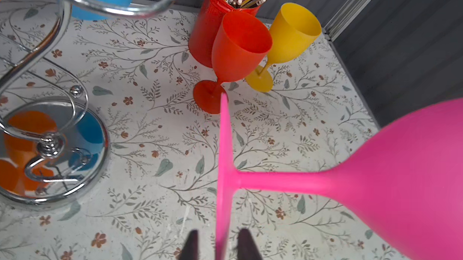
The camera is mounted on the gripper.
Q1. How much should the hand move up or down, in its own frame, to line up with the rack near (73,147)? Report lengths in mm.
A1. It's 122mm down.

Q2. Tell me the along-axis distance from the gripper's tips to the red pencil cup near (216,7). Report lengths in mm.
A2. 401mm or so.

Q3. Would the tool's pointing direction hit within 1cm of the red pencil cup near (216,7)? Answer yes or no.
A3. No.

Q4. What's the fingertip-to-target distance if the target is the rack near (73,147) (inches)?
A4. Approximately 12.6in.

